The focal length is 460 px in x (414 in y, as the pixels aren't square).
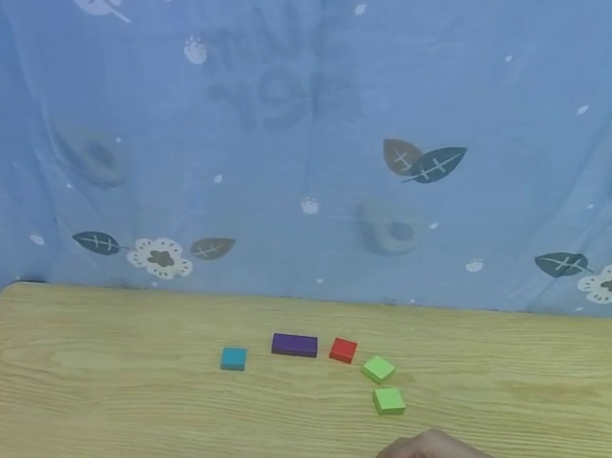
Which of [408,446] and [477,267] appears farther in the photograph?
[477,267]

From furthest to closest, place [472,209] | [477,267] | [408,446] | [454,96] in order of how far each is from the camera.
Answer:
[477,267] → [472,209] → [454,96] → [408,446]

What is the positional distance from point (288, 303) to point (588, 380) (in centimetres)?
39.9

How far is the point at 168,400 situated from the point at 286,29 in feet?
1.51

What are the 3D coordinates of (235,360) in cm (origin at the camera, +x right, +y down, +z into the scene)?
(-9.1, 19.0, 58.4)

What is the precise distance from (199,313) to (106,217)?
7.86 inches

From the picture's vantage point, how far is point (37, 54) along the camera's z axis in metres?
0.47

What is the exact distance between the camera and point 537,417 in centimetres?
55.9

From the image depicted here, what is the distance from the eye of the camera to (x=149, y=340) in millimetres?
602

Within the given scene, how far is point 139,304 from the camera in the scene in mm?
668

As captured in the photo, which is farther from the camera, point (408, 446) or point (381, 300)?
point (381, 300)

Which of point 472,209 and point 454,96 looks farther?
point 472,209

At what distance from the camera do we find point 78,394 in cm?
51.5

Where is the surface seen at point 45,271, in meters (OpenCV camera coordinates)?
(-0.414, 0.072, 0.691)

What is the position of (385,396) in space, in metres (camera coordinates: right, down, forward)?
(0.095, 0.223, 0.551)

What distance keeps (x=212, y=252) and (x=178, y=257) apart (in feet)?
0.17

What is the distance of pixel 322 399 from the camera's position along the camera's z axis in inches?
21.59

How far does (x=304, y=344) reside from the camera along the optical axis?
612 mm

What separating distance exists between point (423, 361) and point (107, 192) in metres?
0.47

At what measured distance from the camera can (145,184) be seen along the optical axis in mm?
561

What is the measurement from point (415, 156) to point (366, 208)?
90 millimetres

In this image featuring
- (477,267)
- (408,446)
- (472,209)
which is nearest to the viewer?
(408,446)

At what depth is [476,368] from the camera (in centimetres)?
61.5
